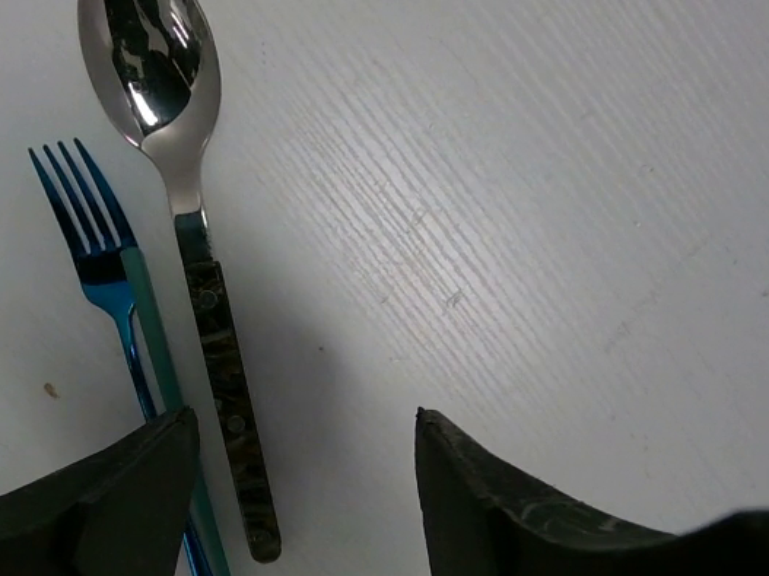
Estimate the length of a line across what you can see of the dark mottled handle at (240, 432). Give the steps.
True size ~ 11.6 cm
Edges: (199, 256), (270, 560)
Apparent size = sqrt((270 - 199)**2 + (560 - 256)**2) = 312 px
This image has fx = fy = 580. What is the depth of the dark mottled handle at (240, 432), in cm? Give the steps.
Distance from the camera = focal length * true size / apparent size = 580 * 11.6 / 312 = 21.6 cm
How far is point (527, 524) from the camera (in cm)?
7.3
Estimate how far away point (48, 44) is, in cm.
19.1
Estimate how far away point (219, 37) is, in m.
0.19
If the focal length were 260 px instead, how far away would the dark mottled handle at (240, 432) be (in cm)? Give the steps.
Distance from the camera = focal length * true size / apparent size = 260 * 11.6 / 312 = 9.7 cm
